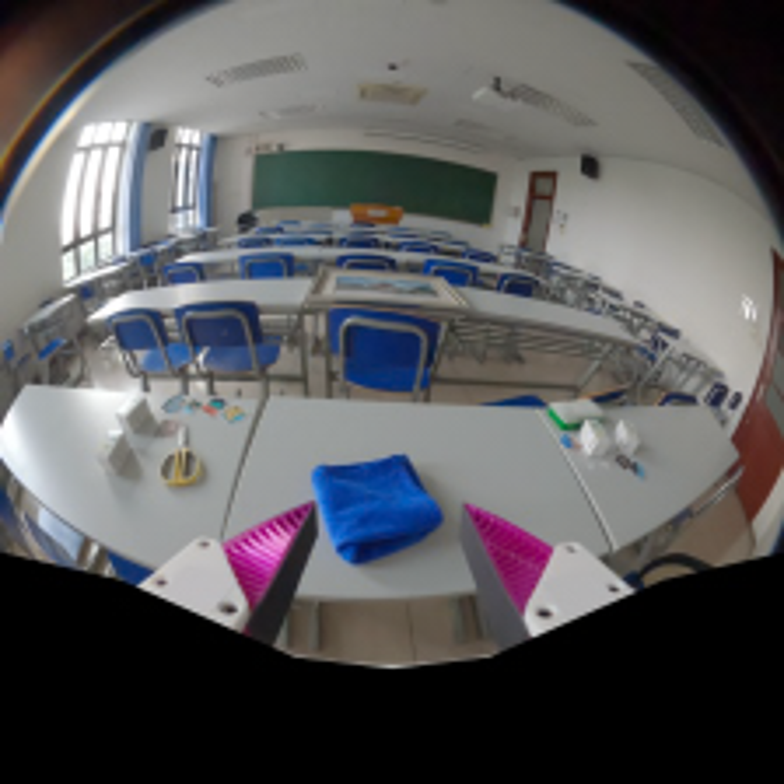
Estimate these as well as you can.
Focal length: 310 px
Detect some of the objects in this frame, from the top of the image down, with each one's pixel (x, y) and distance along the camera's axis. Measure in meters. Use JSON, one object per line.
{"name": "green chalkboard", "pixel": [414, 183], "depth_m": 5.457}
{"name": "brown door", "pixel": [540, 183], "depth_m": 4.820}
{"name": "blue chair", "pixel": [274, 264], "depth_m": 1.811}
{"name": "blue chair", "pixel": [180, 271], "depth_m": 1.594}
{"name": "blue chair", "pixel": [460, 274], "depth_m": 1.971}
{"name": "framed picture", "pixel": [330, 285], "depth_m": 1.228}
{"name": "blue chair", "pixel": [523, 285], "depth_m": 2.048}
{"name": "blue chair", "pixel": [141, 337], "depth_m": 0.978}
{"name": "blue chair", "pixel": [225, 337], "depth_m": 1.066}
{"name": "blue chair", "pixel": [383, 351], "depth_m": 1.068}
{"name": "yellow scissors", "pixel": [183, 467], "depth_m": 0.409}
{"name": "blue folded towel", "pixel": [369, 512], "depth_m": 0.365}

